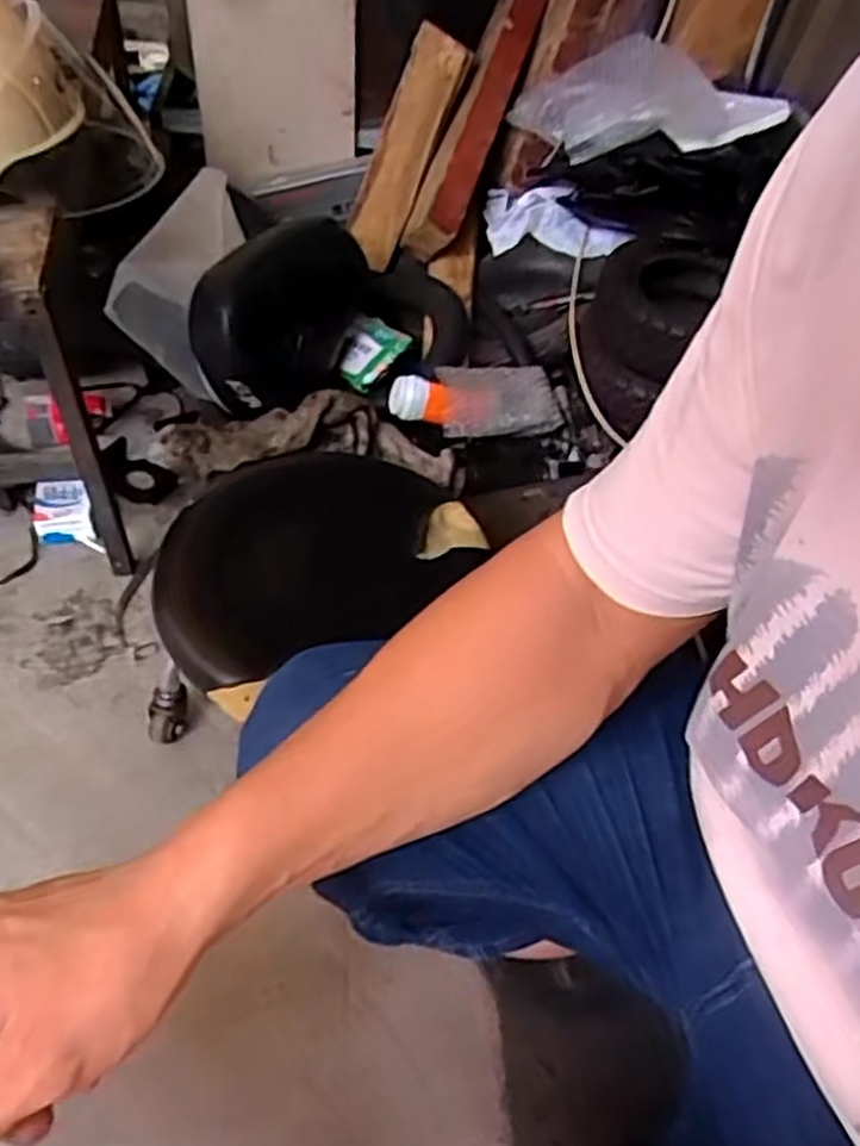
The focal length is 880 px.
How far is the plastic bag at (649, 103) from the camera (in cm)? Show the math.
Edges: (516, 128), (785, 100)
Physical span ≈ 38.4 cm
Span in the image = √((785 − 516)² + (128 − 100)²) = 270 px
Distance = focal length × physical span / span in the image = 880 × 38.4 / 270 = 125.2 cm
